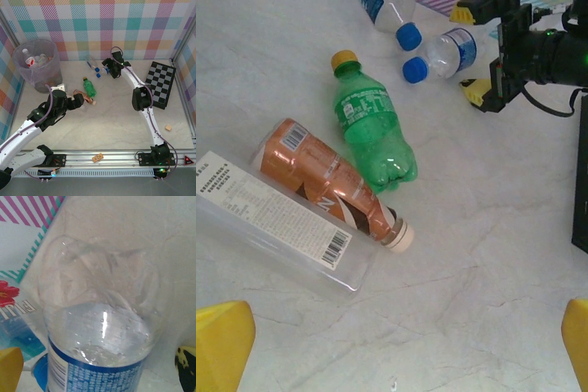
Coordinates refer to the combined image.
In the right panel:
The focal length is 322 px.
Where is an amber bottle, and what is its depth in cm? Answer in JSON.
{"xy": [325, 184], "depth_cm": 27.2}
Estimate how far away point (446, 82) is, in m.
0.479
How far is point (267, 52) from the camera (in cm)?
35.6
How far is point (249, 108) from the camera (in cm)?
32.3
